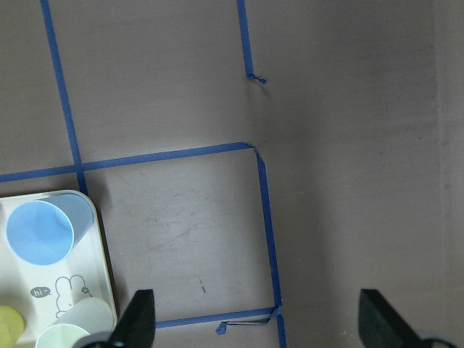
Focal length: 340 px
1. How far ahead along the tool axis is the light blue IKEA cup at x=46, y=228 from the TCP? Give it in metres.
0.267
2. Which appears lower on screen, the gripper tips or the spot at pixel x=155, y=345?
the spot at pixel x=155, y=345
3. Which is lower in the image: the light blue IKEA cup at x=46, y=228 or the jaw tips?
the jaw tips
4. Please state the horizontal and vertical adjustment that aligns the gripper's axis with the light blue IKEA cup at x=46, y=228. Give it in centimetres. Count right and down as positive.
(-25.6, 4.1)
